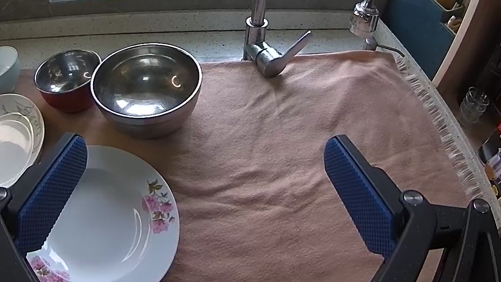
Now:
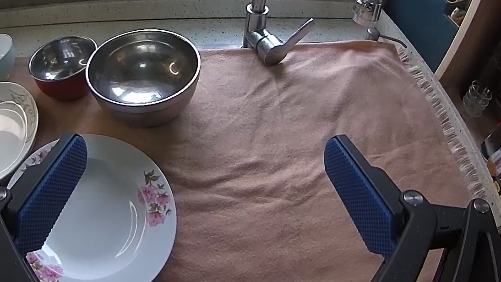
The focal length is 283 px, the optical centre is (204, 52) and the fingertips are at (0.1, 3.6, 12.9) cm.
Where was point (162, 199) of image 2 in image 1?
[165, 207]
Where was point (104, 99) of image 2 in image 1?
[108, 111]
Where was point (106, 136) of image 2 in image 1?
[110, 147]
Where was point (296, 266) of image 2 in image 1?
[295, 270]
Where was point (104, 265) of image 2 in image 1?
[109, 271]
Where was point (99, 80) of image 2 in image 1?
[103, 92]
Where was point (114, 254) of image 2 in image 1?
[119, 259]
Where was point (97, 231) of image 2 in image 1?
[101, 236]
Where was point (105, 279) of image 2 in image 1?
out of view
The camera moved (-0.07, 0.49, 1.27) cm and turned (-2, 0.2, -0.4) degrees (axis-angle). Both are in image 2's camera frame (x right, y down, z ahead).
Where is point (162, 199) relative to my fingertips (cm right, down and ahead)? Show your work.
Match in image 1: (165, 207)
Lens distortion: too large to triangulate
Estimated depth: about 25.8 cm
Right of the camera: about -4.3 cm
Down from the camera: about 14.9 cm
From the fingertips = (right, down, depth) - fingertips = (-4.3, 14.9, 25.8) - (0.1, 3.6, 12.9) = (-4.4, 11.3, 12.9) cm
Would closing now pinch that exact spot? no
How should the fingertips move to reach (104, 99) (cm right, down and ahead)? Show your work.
Match in image 1: (108, 111)
Lens distortion: small
With the camera's turn undone = (108, 111) rotated by (2, -0.2, 0.4) degrees = (107, 100)
Shift in x = 107 - 104 = 3 px, too small to triangulate
Estimated depth: about 29.4 cm
Right of the camera: about -11.0 cm
Down from the camera: about 5.1 cm
From the fingertips = (right, down, depth) - fingertips = (-11.0, 5.1, 29.4) - (0.1, 3.6, 12.9) = (-11.1, 1.5, 16.5) cm
Would closing now pinch that exact spot? no
